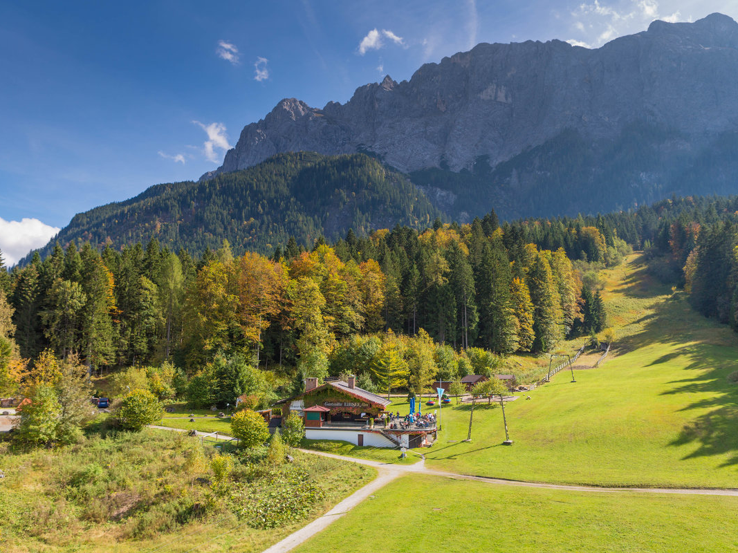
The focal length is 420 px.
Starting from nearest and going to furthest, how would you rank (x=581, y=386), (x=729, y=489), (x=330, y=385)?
(x=729, y=489) → (x=330, y=385) → (x=581, y=386)

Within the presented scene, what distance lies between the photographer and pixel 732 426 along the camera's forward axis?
37.4 meters

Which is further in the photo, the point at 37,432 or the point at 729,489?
the point at 37,432

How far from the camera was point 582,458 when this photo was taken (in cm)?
3693

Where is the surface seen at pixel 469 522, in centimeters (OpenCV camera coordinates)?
(617, 1510, 2559)

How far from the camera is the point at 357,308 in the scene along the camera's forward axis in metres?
78.9

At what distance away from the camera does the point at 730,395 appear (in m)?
46.6

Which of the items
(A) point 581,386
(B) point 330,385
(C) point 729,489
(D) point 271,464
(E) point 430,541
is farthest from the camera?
(A) point 581,386

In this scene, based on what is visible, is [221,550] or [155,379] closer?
[221,550]

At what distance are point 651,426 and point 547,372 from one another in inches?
1572

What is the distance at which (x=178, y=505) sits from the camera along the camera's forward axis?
108ft

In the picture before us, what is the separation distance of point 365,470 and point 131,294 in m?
56.1

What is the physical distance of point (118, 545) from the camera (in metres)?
28.8

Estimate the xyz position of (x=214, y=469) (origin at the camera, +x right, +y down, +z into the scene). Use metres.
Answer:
(-12.75, 16.04, 34.82)

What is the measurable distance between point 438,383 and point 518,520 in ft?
157

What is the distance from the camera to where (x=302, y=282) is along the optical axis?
7240cm

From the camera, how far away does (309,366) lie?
64737 mm

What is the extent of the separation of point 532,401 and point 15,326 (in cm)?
7174

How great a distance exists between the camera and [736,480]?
2910 centimetres

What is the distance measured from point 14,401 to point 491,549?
66529 mm

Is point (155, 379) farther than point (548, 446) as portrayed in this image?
Yes

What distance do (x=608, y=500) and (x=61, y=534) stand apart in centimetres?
3759

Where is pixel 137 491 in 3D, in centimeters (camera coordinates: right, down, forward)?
(-1926, 1796, 3515)
